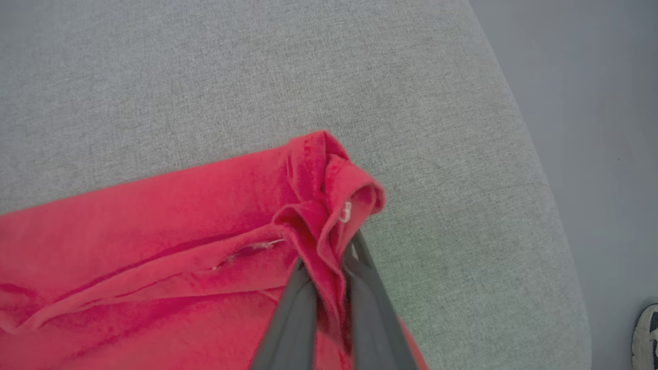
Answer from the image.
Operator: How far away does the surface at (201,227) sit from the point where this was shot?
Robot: Approximately 13.9 cm.
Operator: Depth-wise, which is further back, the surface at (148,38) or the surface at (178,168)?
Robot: The surface at (148,38).
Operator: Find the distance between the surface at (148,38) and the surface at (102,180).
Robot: Approximately 11.0 cm.
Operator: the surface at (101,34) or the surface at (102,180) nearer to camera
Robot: The surface at (102,180).
